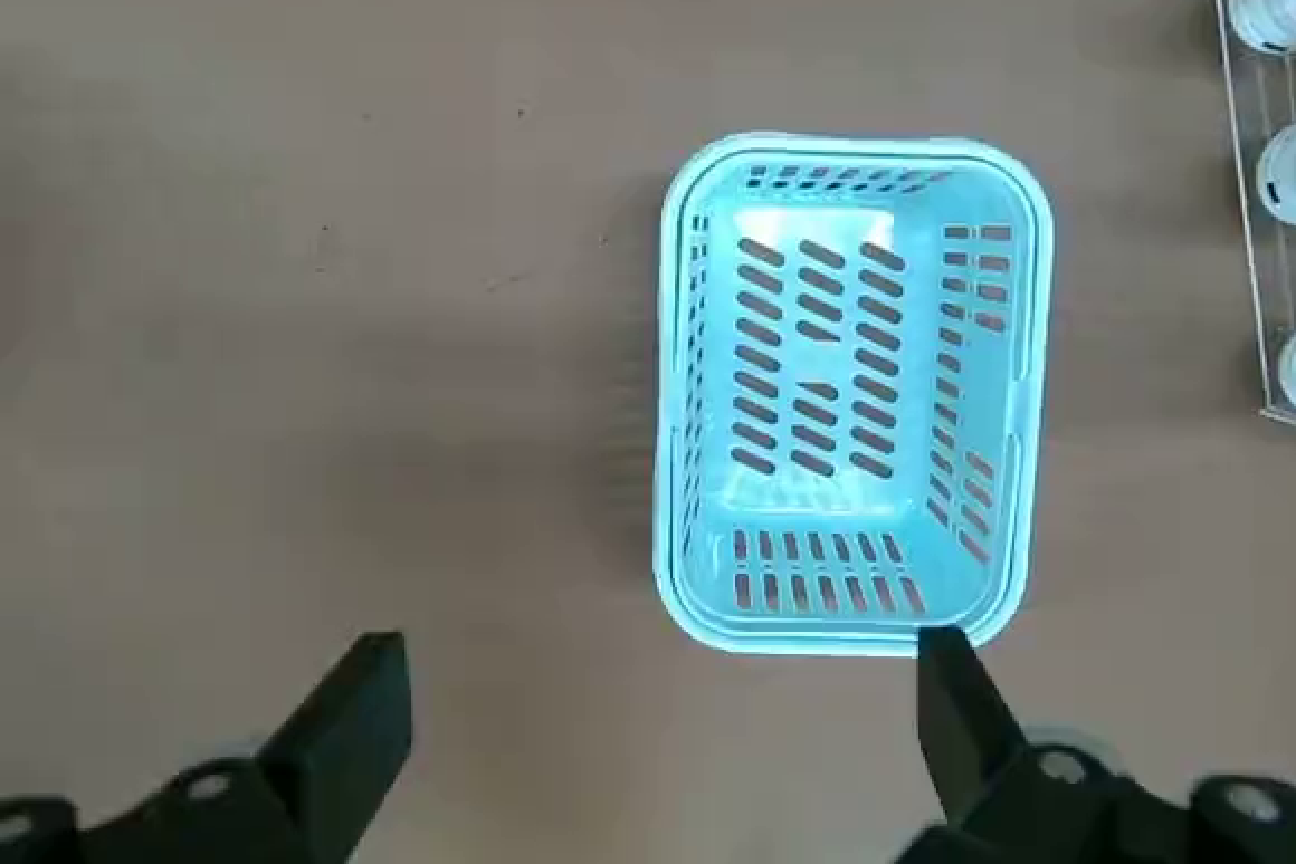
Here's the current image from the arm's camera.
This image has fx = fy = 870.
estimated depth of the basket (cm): 59.8
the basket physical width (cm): 20.0
